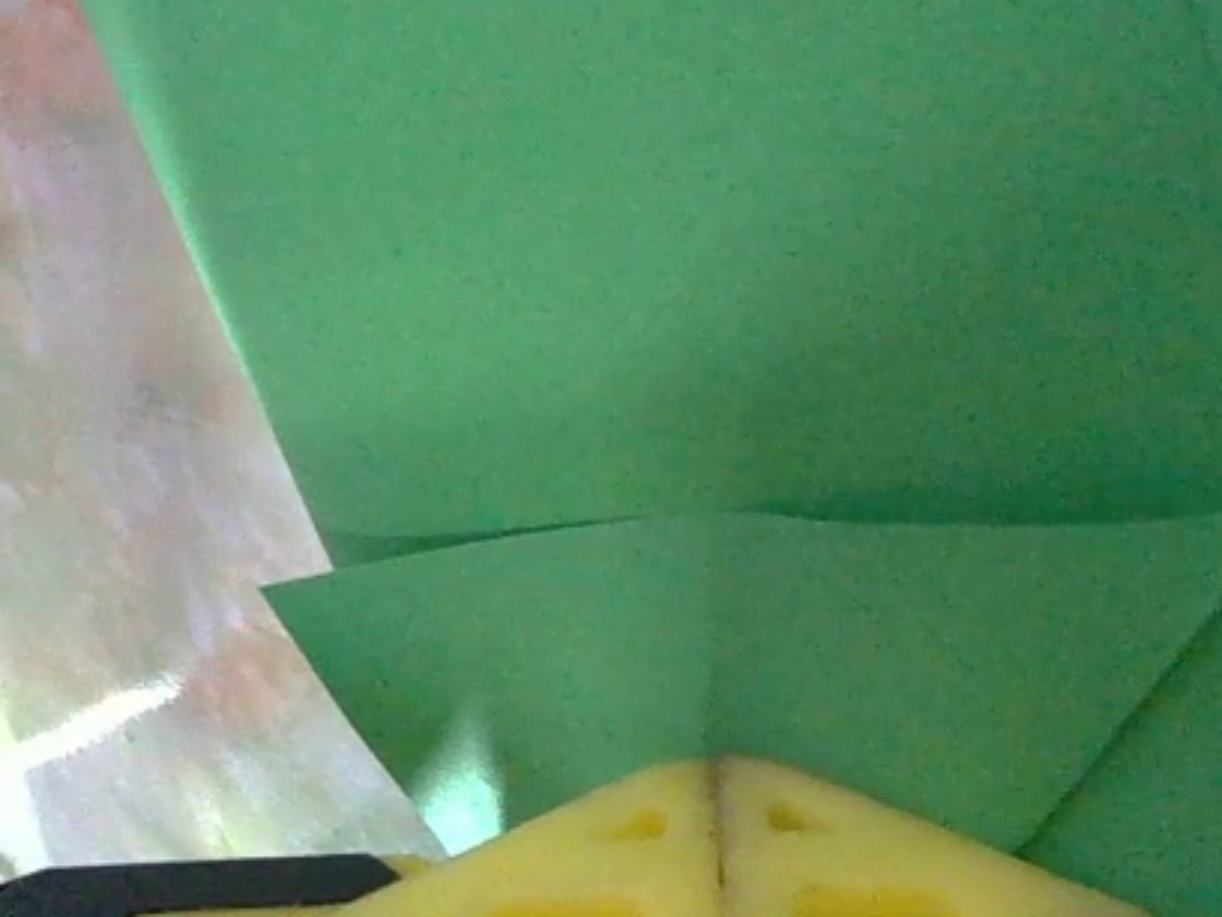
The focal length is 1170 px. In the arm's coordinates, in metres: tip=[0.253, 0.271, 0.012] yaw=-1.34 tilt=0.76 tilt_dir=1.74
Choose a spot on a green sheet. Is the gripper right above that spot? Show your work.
Green sheet: pixel (693, 76)
Where the gripper would land: (733, 800)
Gap right in the image ≈ 0.000 m
Gap up in the image ≈ 0.057 m
Image right, in the arm's axes = (cos(yaw), sin(yaw)) = (cos(-1.34), sin(-1.34)) = (0.229, -0.973)
Image up, in the arm's axes = (-sin(yaw), cos(yaw)) = (0.973, 0.229)
Move = gap right × image right + gap up × image up = 0.000 × (0.229, -0.973) + 0.057 × (0.973, 0.229) = (0.055, 0.013) m
Target = tip + move = (0.253, 0.271) + (0.055, 0.013) = (0.308, 0.284) m
Length of the move = √(0.055² + 0.013²) = 0.057 m
Lined up (within 0.02 m)? 0.057 ≥ 0.02, so no
